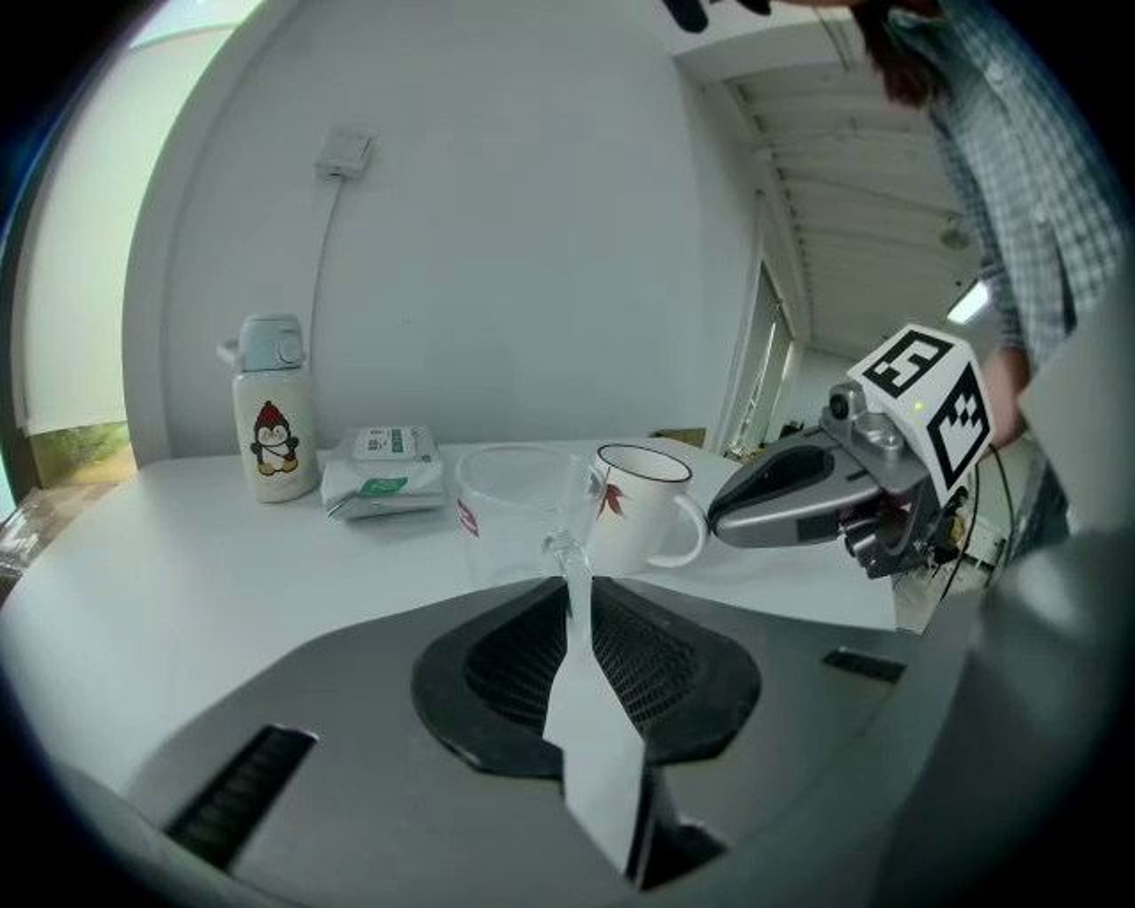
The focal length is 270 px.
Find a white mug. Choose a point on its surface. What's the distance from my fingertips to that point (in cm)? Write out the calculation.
Where the fingertips would meet: pixel (589, 573), depth ~ 11.0 cm
White mug: pixel (621, 550), depth ~ 19.1 cm
Ahead = object depth - fingertip depth = 19.1 - 11.0 = 8.1 cm
Right of the fingertips ~ 2.9 cm
Down from the fingertips ~ 2.2 cm
Straight-line distance = sqrt(ahead**2 + right**2 + down**2) = sqrt(8.1**2 + 2.9**2 + 2.2**2) = 8.9 cm
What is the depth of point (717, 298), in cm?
112.8
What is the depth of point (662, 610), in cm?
7.2
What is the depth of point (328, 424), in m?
0.385
